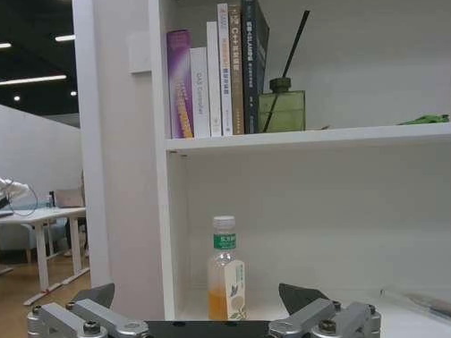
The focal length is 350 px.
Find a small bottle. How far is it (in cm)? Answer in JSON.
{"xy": [226, 271], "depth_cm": 61.9}
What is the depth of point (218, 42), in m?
0.631
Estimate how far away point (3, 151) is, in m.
4.723
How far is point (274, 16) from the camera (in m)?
0.786
